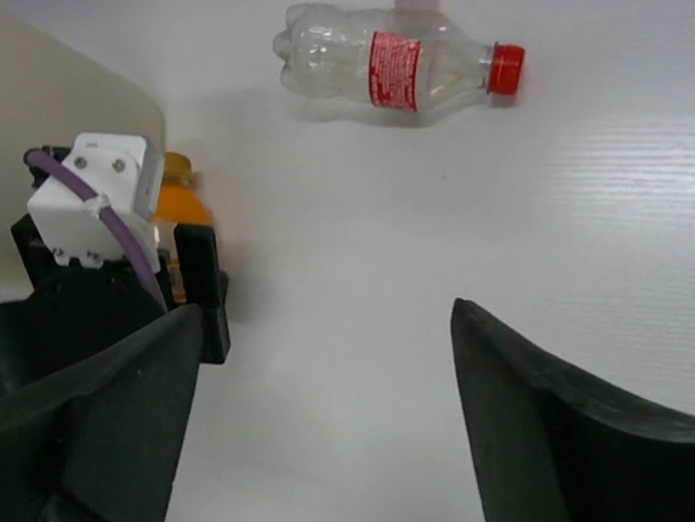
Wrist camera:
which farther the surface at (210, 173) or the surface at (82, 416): The surface at (210, 173)
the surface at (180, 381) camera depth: 13cm
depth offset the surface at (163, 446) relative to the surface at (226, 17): -35cm
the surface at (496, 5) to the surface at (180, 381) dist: 34cm
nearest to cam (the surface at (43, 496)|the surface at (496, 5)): The surface at (43, 496)
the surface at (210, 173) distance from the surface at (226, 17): 13cm
